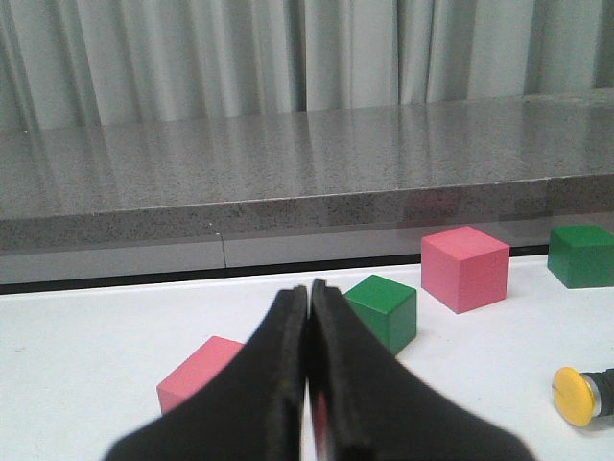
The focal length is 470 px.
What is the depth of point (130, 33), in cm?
108.8
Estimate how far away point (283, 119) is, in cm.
104.3
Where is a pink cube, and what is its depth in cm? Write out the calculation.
Location: (465, 263)
Edge pixels: (421, 269), (507, 269)
Size in the image = 507 - 421 = 86 px
Actual size ~ 8.3 cm
Distance from the camera = focal length * actual size / size in the image = 470 * 8.3 / 86 = 45.4 cm
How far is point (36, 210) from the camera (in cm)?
56.3
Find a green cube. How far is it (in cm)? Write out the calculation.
Location: (382, 302)
Edge pixels: (366, 279), (415, 335)
Size in the image = sqrt((415 - 366)**2 + (335 - 279)**2) = 74 px
Actual size ~ 6.5 cm
Distance from the camera = focal length * actual size / size in the image = 470 * 6.5 / 74 = 41.3 cm
